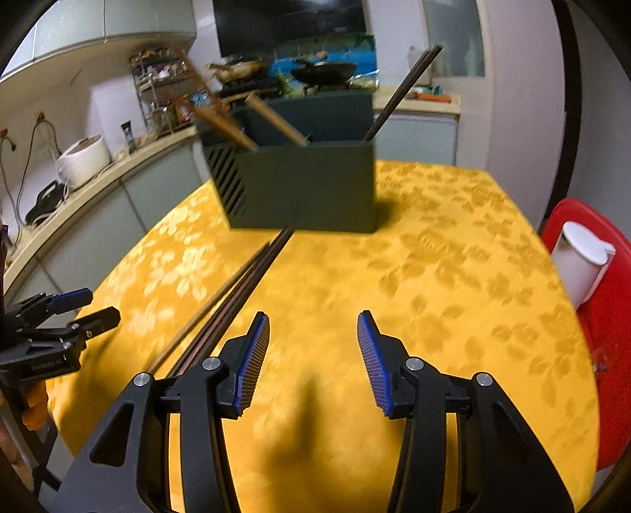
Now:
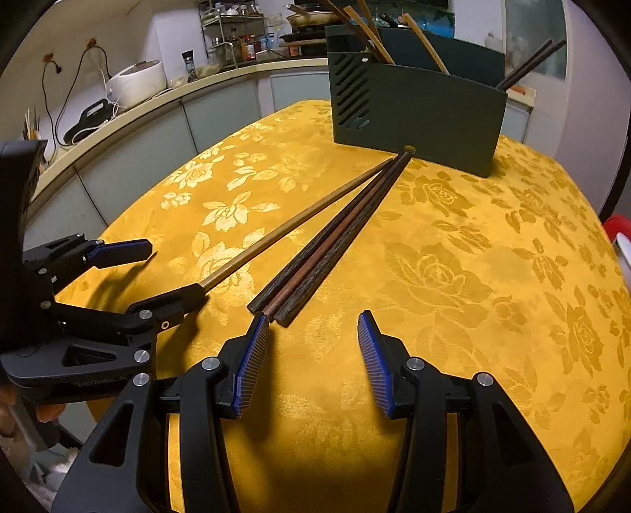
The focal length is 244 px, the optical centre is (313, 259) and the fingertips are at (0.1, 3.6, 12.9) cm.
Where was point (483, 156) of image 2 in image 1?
[361, 214]
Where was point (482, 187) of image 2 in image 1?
[363, 248]
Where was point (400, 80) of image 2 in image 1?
[263, 163]
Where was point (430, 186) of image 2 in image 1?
[300, 267]
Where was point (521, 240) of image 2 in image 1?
[393, 306]
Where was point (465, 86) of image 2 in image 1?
[324, 154]
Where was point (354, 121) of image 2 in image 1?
[238, 208]
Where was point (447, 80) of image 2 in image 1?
[304, 153]
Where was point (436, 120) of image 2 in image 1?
[305, 193]
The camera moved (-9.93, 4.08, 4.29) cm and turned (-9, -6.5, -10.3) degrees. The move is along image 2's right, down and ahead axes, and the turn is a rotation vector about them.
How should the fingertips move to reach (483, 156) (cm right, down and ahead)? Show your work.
In image 1: (361, 214)
Lens distortion: too large to triangulate
Depth: about 21.2 cm
Right of the camera: about 19.7 cm
Down from the camera: about -11.9 cm
From the fingertips = (right, down, depth) - fingertips = (19.7, -11.9, 21.2) - (0.1, 3.6, 12.9) = (19.6, -15.5, 8.3) cm
Between the fingers? no
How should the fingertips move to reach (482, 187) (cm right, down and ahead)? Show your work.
In image 1: (363, 248)
Lens distortion: too large to triangulate
Depth: about 21.6 cm
Right of the camera: about 19.1 cm
Down from the camera: about -8.1 cm
From the fingertips = (right, down, depth) - fingertips = (19.1, -8.1, 21.6) - (0.1, 3.6, 12.9) = (19.0, -11.7, 8.7) cm
Between the fingers? no
